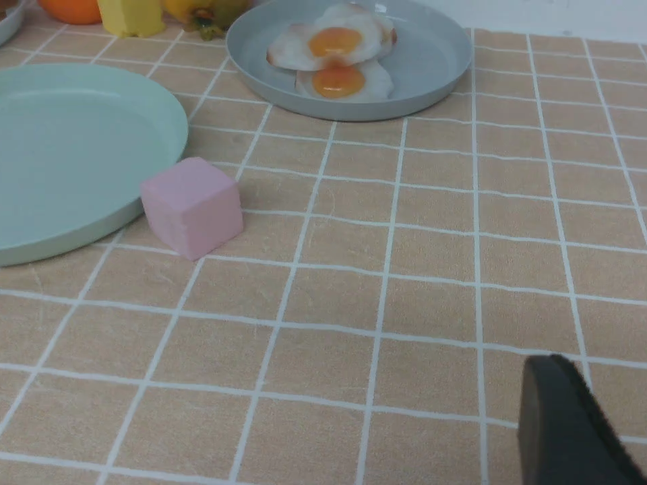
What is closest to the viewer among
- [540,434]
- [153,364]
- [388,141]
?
[540,434]

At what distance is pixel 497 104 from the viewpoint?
1.446ft

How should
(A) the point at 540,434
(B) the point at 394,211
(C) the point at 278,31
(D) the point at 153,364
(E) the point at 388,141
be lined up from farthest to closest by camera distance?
(C) the point at 278,31
(E) the point at 388,141
(B) the point at 394,211
(D) the point at 153,364
(A) the point at 540,434

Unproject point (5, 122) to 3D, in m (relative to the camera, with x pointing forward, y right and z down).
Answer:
(0.415, -0.204, -0.077)

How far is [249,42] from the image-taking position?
49.2 centimetres

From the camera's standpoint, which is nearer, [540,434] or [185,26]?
[540,434]

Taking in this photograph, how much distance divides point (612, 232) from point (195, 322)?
0.232 meters

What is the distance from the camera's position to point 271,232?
340 mm

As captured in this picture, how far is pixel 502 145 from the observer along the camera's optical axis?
40.2 cm

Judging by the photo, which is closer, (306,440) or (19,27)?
(306,440)

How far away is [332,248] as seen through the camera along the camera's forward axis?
32.9cm

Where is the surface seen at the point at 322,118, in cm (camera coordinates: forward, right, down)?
(42.4, -0.1, -8.6)

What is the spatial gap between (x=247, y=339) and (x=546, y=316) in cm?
14.4

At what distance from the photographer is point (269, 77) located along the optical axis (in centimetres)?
46.4

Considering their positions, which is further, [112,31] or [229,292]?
[112,31]

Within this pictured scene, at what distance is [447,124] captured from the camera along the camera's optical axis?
1.381ft

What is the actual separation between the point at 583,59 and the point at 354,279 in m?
0.315

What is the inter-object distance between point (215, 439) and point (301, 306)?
0.077 m

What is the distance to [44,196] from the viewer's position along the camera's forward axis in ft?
1.184

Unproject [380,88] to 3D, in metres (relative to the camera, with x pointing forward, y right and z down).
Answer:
(0.441, 0.041, -0.111)

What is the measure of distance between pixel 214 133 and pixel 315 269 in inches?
5.71

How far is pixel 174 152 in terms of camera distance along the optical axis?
1.236 feet

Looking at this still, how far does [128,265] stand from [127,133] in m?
0.120
